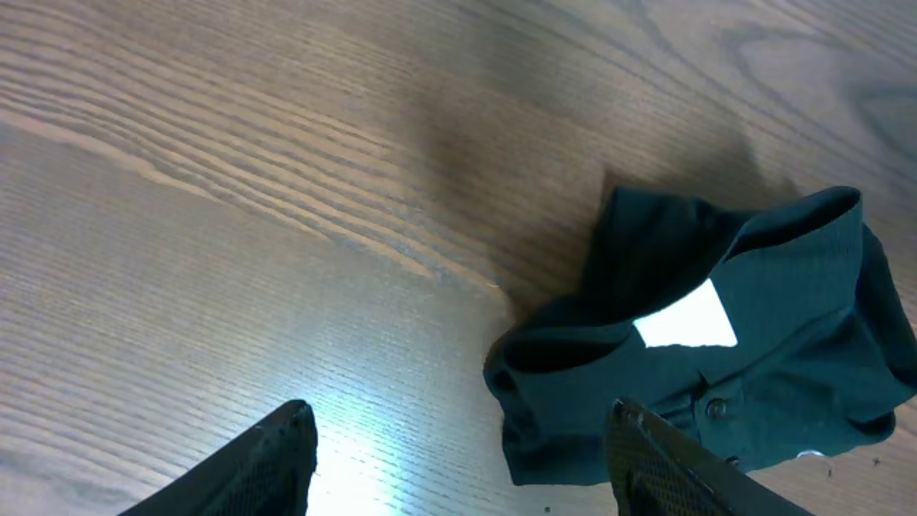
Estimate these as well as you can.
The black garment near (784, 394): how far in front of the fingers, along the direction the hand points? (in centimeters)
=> 12.6 centimeters
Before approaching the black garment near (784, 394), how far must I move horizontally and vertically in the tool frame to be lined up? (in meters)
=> right 0.179 meters; down 0.108 meters
